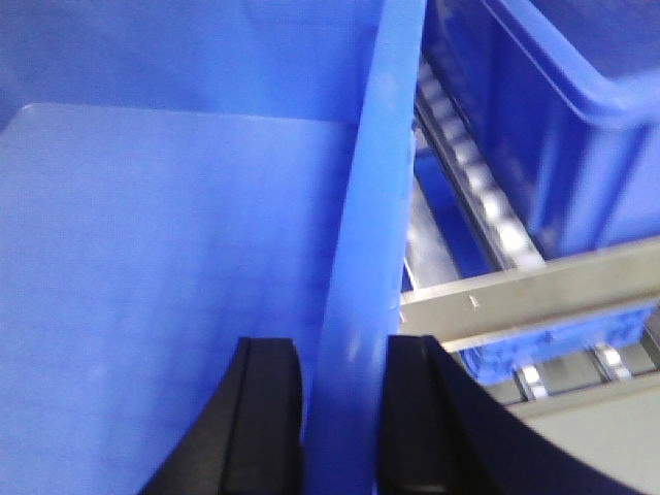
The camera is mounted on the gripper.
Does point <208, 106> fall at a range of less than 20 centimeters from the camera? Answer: nope
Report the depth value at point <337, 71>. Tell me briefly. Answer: From the lens, point <337, 71> is about 35.4 centimeters away.
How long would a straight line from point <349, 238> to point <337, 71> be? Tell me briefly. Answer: As the crow flies, point <349, 238> to point <337, 71> is 26.3 centimeters.
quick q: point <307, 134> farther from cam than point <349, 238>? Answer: yep
